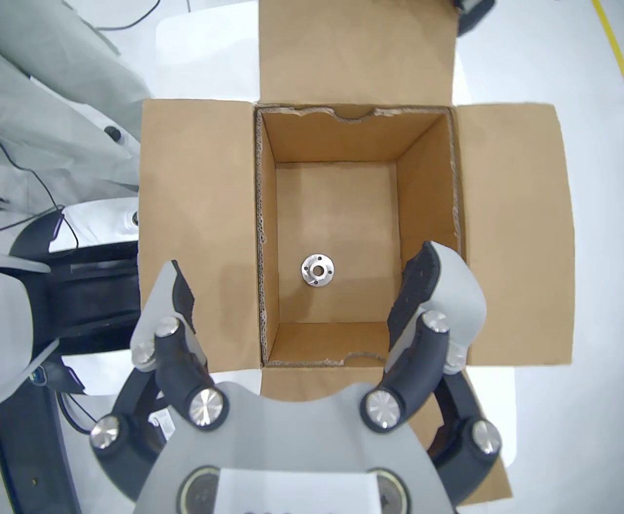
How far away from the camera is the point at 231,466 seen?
0.152 feet

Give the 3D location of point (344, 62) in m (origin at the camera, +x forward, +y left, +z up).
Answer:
(0.252, -0.046, 0.213)

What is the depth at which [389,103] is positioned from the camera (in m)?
0.262

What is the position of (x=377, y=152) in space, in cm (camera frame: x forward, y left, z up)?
(37.3, -11.9, 15.9)

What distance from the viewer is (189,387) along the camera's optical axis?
6.4 cm

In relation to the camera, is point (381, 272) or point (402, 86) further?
point (381, 272)

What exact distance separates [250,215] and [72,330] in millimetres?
704

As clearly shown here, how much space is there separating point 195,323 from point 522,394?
5.040 ft

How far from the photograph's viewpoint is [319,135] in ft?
1.048

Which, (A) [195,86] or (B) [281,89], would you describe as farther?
(A) [195,86]

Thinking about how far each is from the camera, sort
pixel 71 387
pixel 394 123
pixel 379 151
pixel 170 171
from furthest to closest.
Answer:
pixel 71 387, pixel 379 151, pixel 394 123, pixel 170 171

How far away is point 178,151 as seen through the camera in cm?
24.4

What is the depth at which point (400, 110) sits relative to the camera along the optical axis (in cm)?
26.7

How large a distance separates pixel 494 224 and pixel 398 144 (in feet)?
0.586

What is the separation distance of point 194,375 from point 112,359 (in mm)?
814

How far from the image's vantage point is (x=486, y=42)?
3.809 feet

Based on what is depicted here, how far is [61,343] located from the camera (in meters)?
0.640

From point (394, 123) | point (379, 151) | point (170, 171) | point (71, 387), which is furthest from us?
point (71, 387)

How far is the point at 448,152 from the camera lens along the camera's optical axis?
0.267 m

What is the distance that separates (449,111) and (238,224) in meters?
0.282

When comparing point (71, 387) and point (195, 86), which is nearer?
point (195, 86)

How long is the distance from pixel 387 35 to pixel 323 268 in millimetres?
322

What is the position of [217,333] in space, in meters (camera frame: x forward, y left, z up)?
(0.246, 0.093, -0.089)
